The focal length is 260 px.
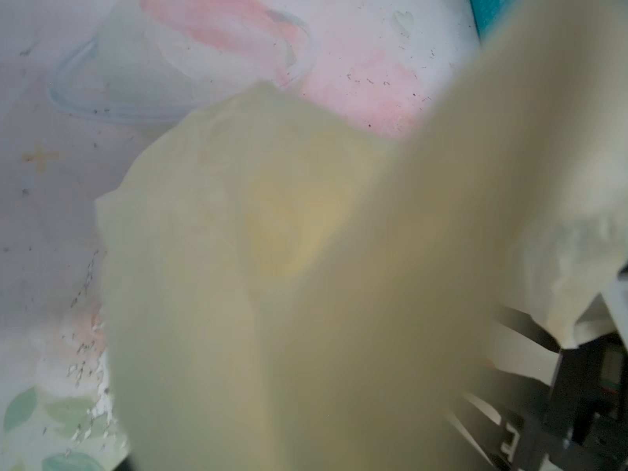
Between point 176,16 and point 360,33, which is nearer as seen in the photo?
point 176,16

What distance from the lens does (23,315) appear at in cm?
18.0

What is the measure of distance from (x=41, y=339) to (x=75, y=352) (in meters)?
0.024

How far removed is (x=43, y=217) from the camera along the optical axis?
19.7 cm

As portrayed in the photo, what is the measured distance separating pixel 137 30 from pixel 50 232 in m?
0.192

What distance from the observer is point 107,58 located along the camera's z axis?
241mm

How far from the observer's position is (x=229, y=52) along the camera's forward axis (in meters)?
0.290

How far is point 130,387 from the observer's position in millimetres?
196

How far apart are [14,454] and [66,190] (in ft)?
0.598

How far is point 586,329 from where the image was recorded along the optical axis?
97 millimetres

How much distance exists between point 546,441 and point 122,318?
27.7 centimetres

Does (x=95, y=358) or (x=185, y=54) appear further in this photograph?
(x=185, y=54)

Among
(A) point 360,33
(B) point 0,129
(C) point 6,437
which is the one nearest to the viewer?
(C) point 6,437

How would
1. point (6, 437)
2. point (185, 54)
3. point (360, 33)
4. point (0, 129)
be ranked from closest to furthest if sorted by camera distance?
1. point (6, 437)
2. point (0, 129)
3. point (185, 54)
4. point (360, 33)

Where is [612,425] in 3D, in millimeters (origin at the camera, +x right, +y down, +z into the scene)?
(128, 76, 114)

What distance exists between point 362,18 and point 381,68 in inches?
2.69

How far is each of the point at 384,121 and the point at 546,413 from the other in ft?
1.041

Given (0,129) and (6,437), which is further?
(0,129)

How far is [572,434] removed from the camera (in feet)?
0.382

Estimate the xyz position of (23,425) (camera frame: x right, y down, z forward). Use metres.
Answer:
(-0.207, 0.125, 0.167)

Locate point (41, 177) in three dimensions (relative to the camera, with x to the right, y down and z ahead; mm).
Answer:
(-217, -44, 203)

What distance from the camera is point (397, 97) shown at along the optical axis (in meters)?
0.374

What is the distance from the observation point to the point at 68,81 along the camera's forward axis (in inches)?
8.85
